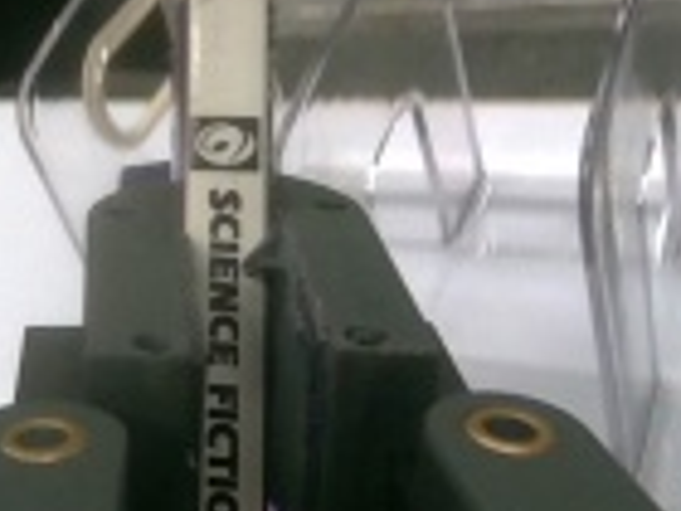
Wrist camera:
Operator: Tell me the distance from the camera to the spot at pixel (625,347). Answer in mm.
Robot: 322 mm.
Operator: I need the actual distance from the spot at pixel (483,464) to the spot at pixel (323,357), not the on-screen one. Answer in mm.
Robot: 15 mm.
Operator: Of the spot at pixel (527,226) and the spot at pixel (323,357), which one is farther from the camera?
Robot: The spot at pixel (527,226).
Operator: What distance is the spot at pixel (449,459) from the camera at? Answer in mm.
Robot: 73 mm.
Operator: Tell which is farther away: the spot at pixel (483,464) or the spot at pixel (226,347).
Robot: The spot at pixel (226,347).
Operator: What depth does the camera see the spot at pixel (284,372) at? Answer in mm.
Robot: 90 mm.
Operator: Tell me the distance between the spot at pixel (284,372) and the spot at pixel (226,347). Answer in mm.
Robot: 9 mm.
